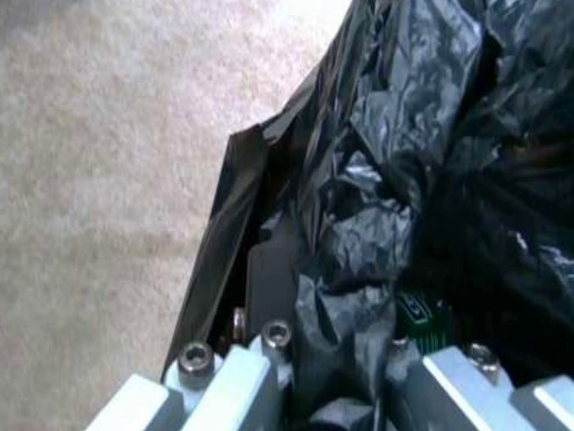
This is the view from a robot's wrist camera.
If you stretched a string from point (1, 135) straight to point (219, 7), how long would it be? (Unit: mm) Use a full sentence.
As the crow flies, point (1, 135) to point (219, 7) is 377 mm.

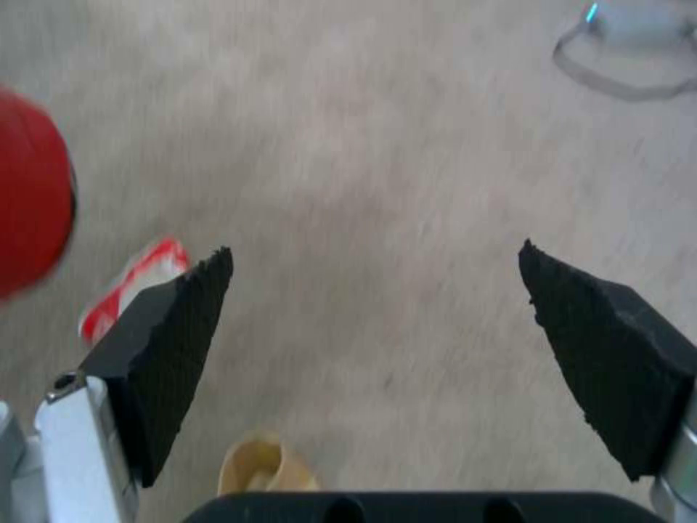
If you stretched a string from point (459, 233) straight to point (364, 41), how long would it be? (Unit: mm) Use a full sentence.
As the crow flies, point (459, 233) to point (364, 41) is 535 mm.

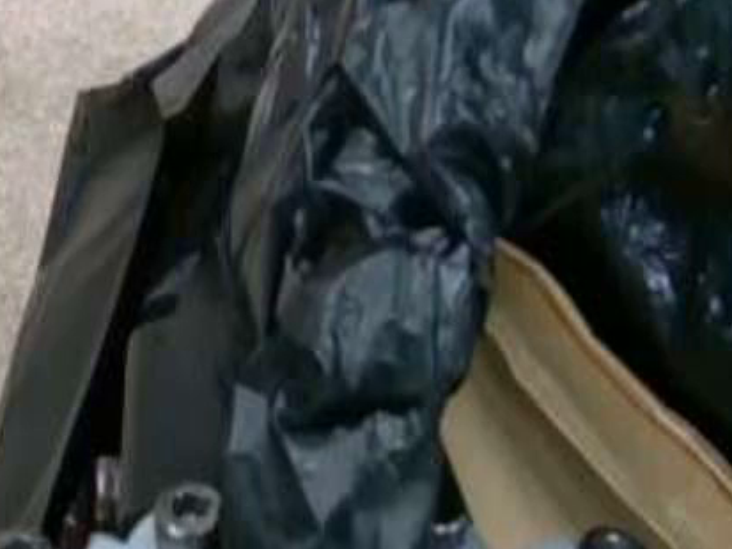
If you stretched a string from point (54, 84) straight to point (566, 365), how long would it be? (Unit: mm) Use a full sentence.
As the crow flies, point (54, 84) to point (566, 365) is 432 mm.

